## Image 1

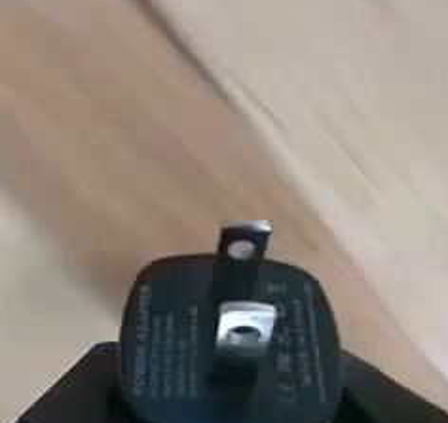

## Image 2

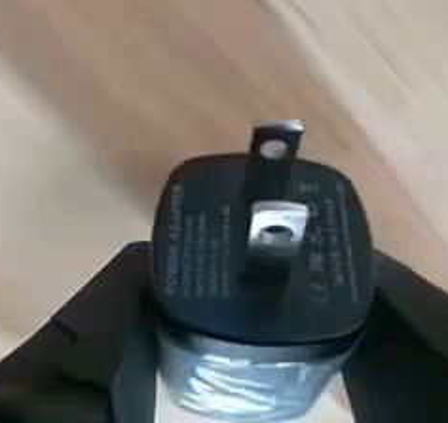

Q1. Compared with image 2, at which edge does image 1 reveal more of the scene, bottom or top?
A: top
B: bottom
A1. A

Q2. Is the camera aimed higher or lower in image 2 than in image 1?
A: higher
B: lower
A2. B

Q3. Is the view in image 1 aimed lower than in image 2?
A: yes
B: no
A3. B

